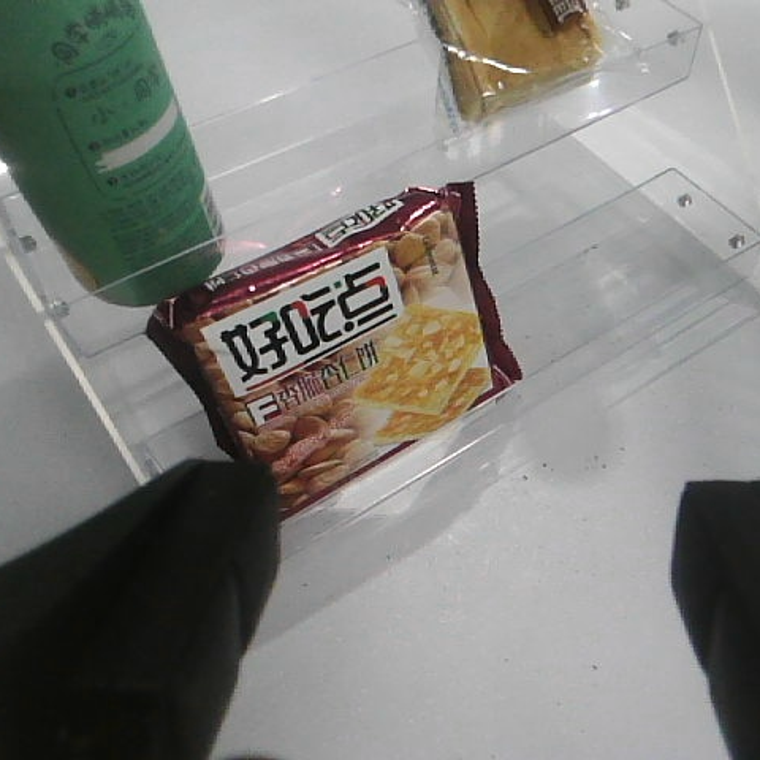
The bread at 504,48 needs to end up where the brown-and-white snack packet at 338,357 is; how far left/right, up/down and forward/back should it go by the camera's axes? Roughly is fine.
left: 3 in, down: 6 in, back: 1 in

Does the brown-and-white snack packet measure narrower than 3 in?
no

In the photo, is the green bottle right or left of the brown-and-white snack packet?
left

Picture-wise, does getting the brown-and-white snack packet to the green bottle require moving it down or up?
up

